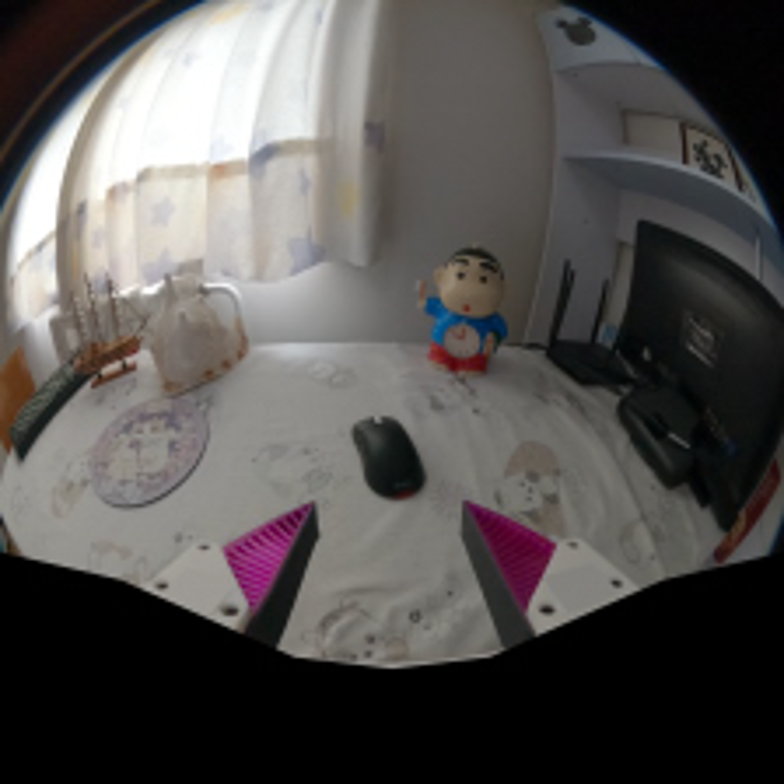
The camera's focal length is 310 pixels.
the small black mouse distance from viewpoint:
33.2 centimetres
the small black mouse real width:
5.9 centimetres
